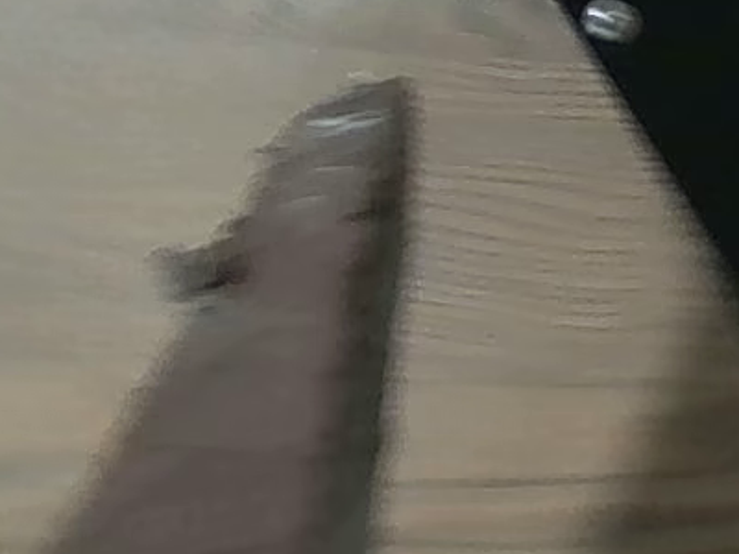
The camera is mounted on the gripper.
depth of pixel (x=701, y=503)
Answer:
Approx. 49.9 centimeters.
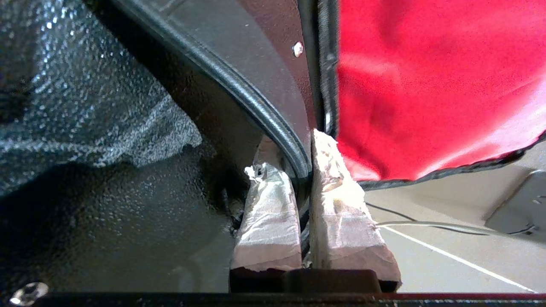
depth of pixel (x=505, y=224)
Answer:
Approx. 38.3 centimeters.
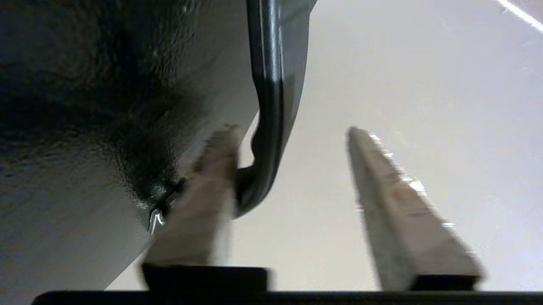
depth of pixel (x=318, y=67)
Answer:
Approx. 35.8 centimeters.
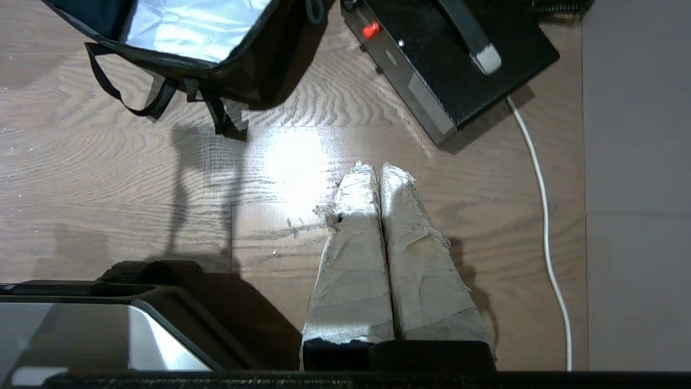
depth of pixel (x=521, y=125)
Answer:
Approx. 59.8 centimeters.
